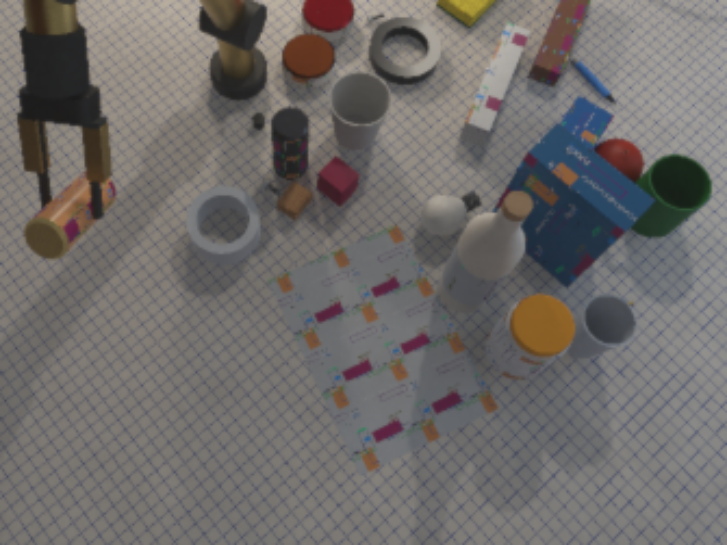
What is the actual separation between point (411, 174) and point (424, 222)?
0.099 meters

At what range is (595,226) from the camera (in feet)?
3.331

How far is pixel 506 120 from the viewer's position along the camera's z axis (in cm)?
126.7

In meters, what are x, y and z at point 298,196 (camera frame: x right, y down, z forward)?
(-0.095, -0.112, 1.167)

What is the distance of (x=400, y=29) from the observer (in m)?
1.288

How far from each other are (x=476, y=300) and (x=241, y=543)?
1.443 feet

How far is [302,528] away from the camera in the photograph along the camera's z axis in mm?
1048

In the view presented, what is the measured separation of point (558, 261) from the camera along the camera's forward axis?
3.755 feet

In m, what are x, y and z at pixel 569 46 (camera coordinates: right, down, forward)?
(0.323, -0.357, 1.275)

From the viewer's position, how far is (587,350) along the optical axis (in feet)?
3.601

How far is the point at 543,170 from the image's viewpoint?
100.7 centimetres

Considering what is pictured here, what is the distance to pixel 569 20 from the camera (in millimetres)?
1291
